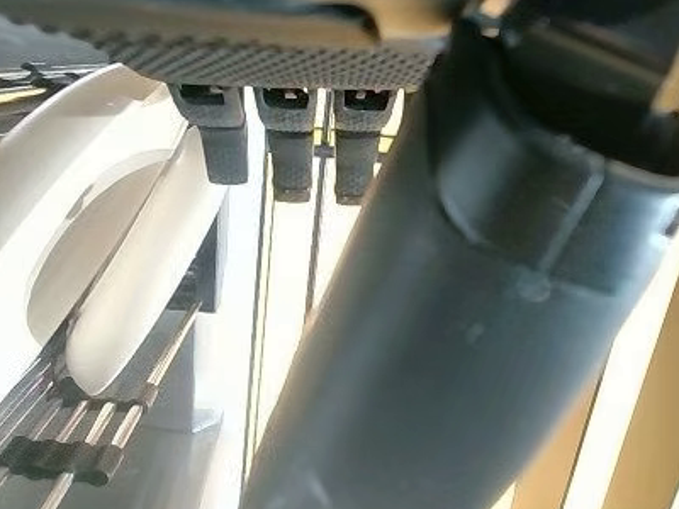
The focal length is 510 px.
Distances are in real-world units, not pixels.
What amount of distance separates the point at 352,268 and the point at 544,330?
0.026m

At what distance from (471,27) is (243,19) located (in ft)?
0.095

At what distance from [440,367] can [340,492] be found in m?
0.027

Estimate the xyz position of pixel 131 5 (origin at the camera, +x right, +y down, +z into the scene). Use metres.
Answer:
(-0.026, -0.031, 0.064)

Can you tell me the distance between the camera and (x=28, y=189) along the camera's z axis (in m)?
0.144

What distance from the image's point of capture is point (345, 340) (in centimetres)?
7.2

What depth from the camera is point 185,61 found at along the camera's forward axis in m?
0.081

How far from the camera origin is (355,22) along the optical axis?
0.065 m

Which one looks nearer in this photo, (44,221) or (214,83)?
(214,83)

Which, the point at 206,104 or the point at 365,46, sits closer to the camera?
the point at 365,46

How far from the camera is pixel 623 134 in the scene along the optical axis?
5.7 cm

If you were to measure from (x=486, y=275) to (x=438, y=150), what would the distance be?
16 millimetres

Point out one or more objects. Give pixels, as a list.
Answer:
- plates (11, 248)

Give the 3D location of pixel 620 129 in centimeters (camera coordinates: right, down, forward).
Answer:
(3.2, -1.4, 5.7)

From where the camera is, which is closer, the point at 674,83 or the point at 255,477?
the point at 674,83

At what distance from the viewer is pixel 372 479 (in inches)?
2.90

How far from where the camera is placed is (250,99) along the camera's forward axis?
0.128m

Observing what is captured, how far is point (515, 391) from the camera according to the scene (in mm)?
67
